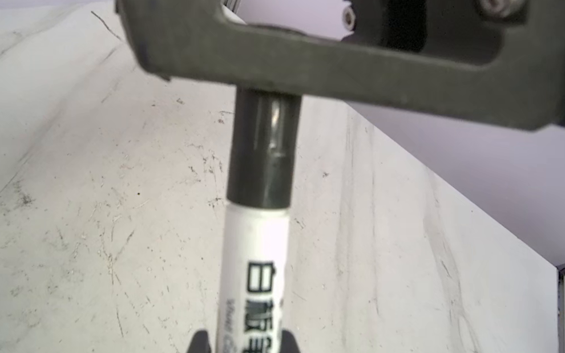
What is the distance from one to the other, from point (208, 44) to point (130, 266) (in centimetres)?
27.9

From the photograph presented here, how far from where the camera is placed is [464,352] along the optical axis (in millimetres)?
408

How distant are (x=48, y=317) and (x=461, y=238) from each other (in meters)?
0.477

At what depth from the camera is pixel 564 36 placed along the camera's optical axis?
7.0 cm

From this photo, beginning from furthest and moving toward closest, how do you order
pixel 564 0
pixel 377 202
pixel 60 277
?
pixel 377 202
pixel 60 277
pixel 564 0

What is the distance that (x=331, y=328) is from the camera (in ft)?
1.166

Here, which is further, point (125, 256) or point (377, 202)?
point (377, 202)

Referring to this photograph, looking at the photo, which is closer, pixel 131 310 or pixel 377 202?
pixel 131 310

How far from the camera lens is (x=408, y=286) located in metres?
0.433

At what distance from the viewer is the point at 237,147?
0.237 ft

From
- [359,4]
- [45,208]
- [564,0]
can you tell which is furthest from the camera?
[45,208]

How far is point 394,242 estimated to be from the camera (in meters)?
0.469

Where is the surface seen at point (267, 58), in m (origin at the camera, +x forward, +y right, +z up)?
(0.065, -0.003, 0.019)

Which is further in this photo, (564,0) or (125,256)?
(125,256)

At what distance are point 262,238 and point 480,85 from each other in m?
0.048

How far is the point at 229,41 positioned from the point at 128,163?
33.7cm

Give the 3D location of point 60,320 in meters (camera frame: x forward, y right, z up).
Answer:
(0.258, -0.151, -0.091)

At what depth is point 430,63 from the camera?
0.232 feet

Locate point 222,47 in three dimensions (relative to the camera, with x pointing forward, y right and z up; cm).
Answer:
(6.2, -1.0, 2.0)

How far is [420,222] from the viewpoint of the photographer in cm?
51.7

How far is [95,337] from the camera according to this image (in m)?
0.262

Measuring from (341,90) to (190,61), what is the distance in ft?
0.090

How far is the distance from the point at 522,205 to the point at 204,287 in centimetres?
54.1
